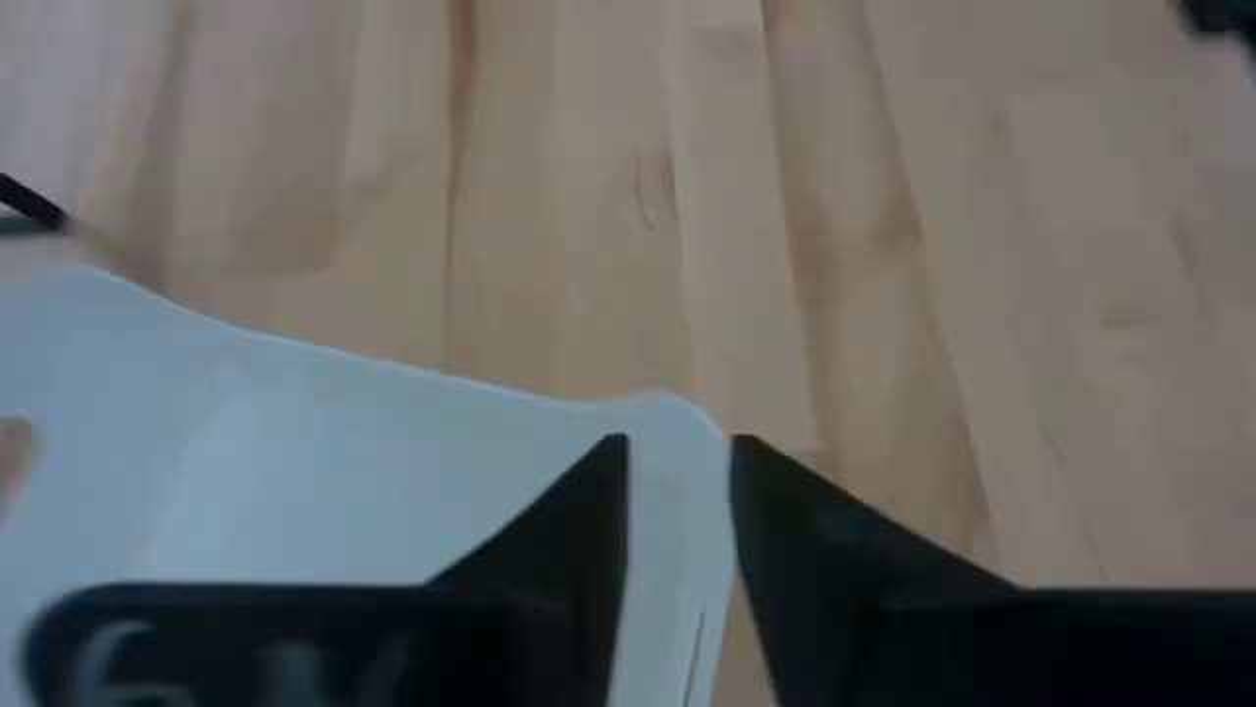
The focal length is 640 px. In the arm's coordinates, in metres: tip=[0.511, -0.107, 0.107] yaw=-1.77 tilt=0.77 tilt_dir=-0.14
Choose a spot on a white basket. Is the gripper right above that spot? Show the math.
White basket: at (354, 491)
Going straight down, the gripper lands at: (683, 552)
Offset right in the picture ≈ -0.113 m
Offset up in the picture ≈ 0.020 m
Picture right, in the arm's axes = (cos(yaw), sin(yaw)) = (cos(-1.77), sin(-1.77)) = (-0.198, -0.980)
Picture up, in the arm's axes = (-sin(yaw), cos(yaw)) = (0.980, -0.198)
Move = offset right × picture right + offset up × picture up = -0.113 × (-0.198, -0.980) + 0.020 × (0.980, -0.198) = (0.042, 0.107) m
Goal = tip + move = (0.511, -0.107) + (0.042, 0.107) = (0.553, 0.000) m
Distance to move = √(0.042² + 0.107²) = 0.115 m
Lined up (within 0.02 m)? 0.115 ≥ 0.02, so no
